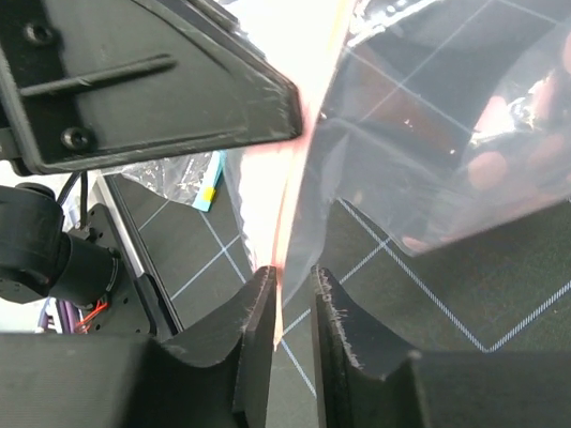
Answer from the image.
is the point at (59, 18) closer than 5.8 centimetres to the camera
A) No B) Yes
A
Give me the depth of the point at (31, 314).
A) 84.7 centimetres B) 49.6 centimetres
B
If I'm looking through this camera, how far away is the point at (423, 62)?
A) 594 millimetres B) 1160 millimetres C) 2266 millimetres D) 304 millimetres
D
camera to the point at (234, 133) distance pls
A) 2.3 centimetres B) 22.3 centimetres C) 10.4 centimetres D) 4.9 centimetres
C
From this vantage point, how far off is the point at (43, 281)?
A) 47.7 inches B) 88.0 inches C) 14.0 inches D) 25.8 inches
C
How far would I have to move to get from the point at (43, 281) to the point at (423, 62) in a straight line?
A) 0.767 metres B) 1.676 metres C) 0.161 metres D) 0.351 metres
D
